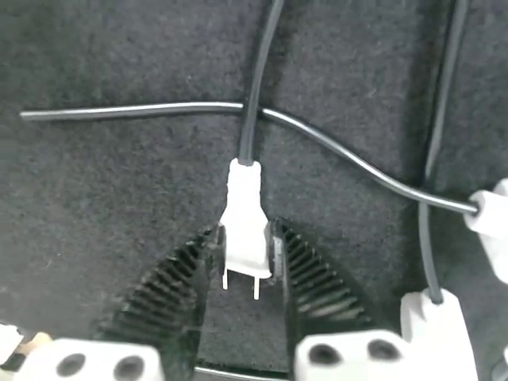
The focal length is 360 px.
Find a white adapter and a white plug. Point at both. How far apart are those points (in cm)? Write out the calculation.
White adapter: pixel (489, 222), depth ≈ 10.7 cm
White plug: pixel (244, 220), depth ≈ 12.4 cm
Gap across the image ≈ 7.3 cm
Depth gap = 12.4 - 10.7 = 1.7 cm
Distance = √(gap across the image² + depth gap²) = √(7.3² + 1.7²) = 7.5 cm
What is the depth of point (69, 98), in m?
0.112
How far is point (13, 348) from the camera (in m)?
0.176
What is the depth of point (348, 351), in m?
0.076
